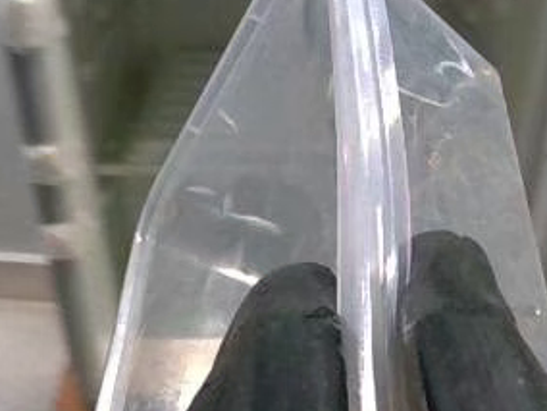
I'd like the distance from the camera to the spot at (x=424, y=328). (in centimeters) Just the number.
7.3
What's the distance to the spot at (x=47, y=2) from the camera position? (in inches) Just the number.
23.6
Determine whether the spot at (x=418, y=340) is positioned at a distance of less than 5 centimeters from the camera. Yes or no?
no
